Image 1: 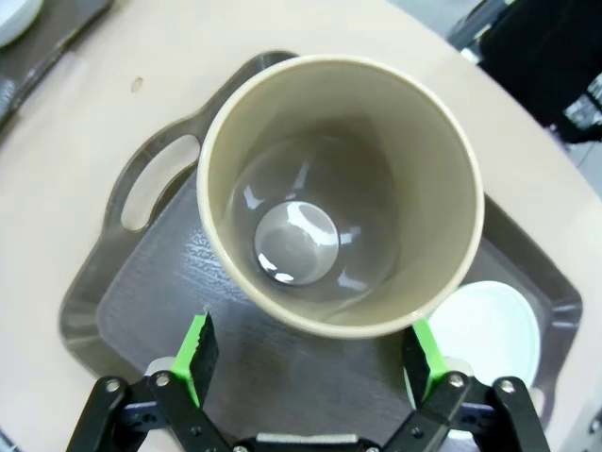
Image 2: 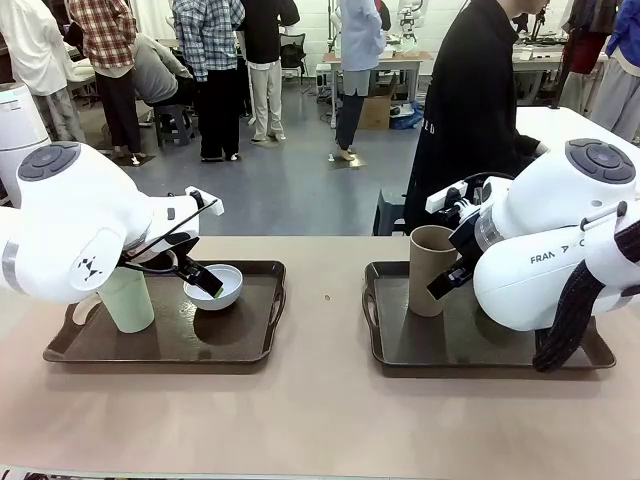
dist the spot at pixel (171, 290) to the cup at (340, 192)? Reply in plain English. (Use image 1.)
I'd say 14.8 centimeters.

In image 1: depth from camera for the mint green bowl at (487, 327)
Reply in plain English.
The depth is 22.6 centimeters.

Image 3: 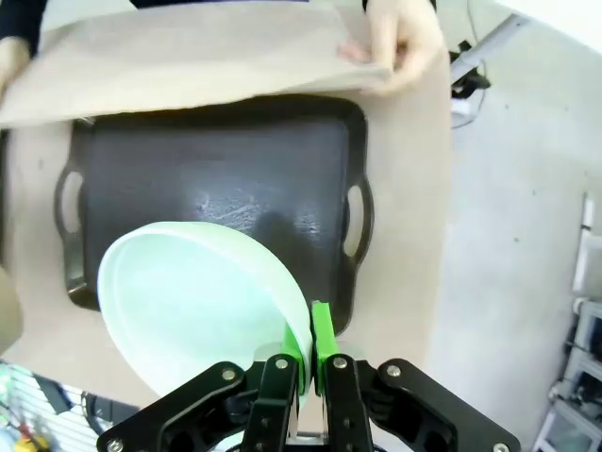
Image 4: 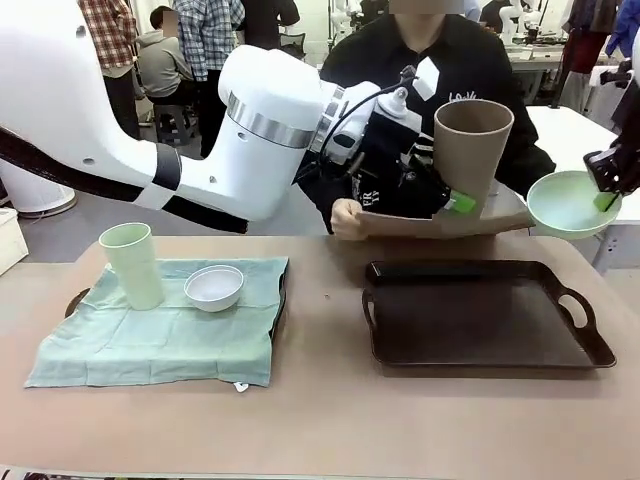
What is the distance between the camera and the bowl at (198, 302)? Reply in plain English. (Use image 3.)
Approximately 16.9 centimeters.

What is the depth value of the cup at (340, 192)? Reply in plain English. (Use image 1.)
16.6 centimeters, roughly.

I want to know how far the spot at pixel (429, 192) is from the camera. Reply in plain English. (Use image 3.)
Approximately 41.7 centimeters.

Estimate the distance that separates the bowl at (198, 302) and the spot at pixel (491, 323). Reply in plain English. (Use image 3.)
I get 155.4 centimeters.

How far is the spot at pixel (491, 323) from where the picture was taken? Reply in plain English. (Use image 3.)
135.5 centimeters, roughly.

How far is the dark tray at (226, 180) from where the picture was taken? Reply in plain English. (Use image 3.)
41.1 centimeters or so.

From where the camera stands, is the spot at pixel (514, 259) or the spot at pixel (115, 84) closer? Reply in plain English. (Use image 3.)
It's the spot at pixel (115, 84).

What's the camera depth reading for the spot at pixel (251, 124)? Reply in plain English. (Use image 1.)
Depth: 11.5 centimeters.

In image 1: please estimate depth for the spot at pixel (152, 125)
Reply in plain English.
I'd say 25.9 centimeters.

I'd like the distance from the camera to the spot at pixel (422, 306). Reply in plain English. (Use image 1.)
About 8.6 centimeters from the camera.

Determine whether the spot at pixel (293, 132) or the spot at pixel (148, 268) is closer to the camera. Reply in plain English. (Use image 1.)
The spot at pixel (293, 132) sits closer.

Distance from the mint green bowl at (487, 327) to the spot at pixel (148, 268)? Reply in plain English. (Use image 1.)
About 25.9 centimeters.

